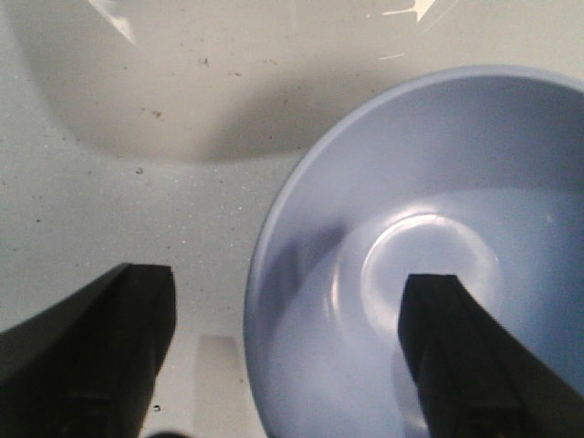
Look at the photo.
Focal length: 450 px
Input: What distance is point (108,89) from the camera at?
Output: 18 centimetres from the camera.
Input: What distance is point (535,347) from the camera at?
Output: 17 centimetres from the camera.
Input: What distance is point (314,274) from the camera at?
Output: 16 centimetres from the camera.
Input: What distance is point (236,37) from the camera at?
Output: 18 centimetres from the camera.
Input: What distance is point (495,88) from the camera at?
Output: 13 centimetres from the camera.
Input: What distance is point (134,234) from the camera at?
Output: 17 centimetres from the camera.
